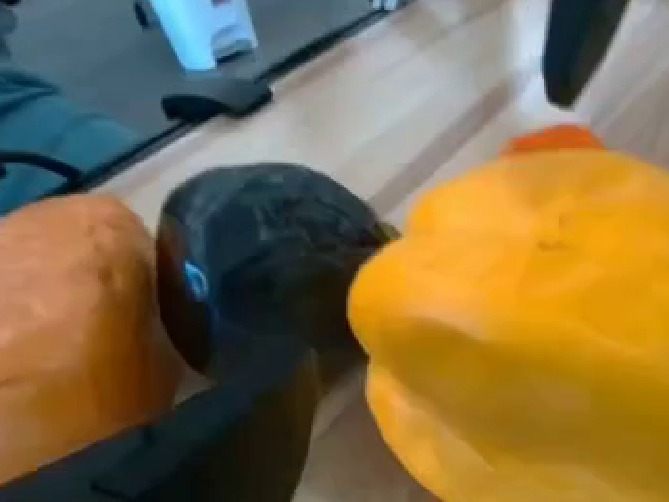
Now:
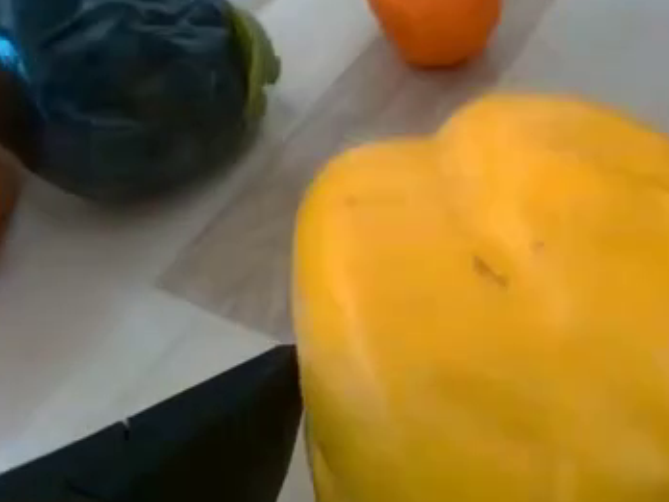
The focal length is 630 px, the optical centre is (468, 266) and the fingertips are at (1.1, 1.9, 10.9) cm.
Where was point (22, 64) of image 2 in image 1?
[206, 288]
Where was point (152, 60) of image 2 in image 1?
[314, 280]
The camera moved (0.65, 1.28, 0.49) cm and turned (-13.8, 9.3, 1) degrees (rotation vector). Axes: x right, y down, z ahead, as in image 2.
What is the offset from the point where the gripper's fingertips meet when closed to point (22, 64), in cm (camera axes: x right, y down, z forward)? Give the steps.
Match in image 1: (206, 288)
Lens distortion: small
Without the rotation = (206, 288) rotated by (13.8, -9.3, -1) degrees = (68, 135)
Disparity in y = 135 - 64 = 71 px
Pixels from centre = 135 - 266 = -131 px
Depth = (focal length * move down - pixels from centre * move ahead) / disparity = (630 * 1.28 - (-131) * 0.49) / 71 = (806.4 - (-64.19)) / 71 = 870.59 / 71 = 12.3 cm
Right of the camera = (x - centre x) * depth / focal length = (22 - 468) * 12.3 / 630 = -8.7 cm
Down from the camera = (y - centre y) * depth / focal length = (64 - 266) * 12.3 / 630 = -3.9 cm
Offset = (right, down, depth) - fingertips = (-8.7, -3.9, 12.3) - (1.1, 1.9, 10.9) = (-9.8, -5.8, 1.4) cm
If I closed now, would that point be between the fingertips? no
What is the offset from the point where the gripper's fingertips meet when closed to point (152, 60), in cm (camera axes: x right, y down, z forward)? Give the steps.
Match in image 1: (314, 280)
Lens distortion: small
Without the rotation = (314, 280) rotated by (13.8, -9.3, -1) degrees = (193, 126)
Disparity in y = 126 - 60 = 66 px
Pixels from centre = 126 - 266 = -140 px
Depth = (focal length * move down - pixels from centre * move ahead) / disparity = (630 * 1.28 - (-140) * 0.49) / 66 = (806.4 - (-68.6)) / 66 = 875 / 66 = 13.3 cm
Right of the camera = (x - centre x) * depth / focal length = (152 - 468) * 13.3 / 630 = -6.7 cm
Down from the camera = (y - centre y) * depth / focal length = (60 - 266) * 13.3 / 630 = -4.3 cm
Offset = (right, down, depth) - fingertips = (-6.7, -4.3, 13.3) - (1.1, 1.9, 10.9) = (-7.8, -6.2, 2.4) cm
If I closed now, would that point be between the fingertips? no
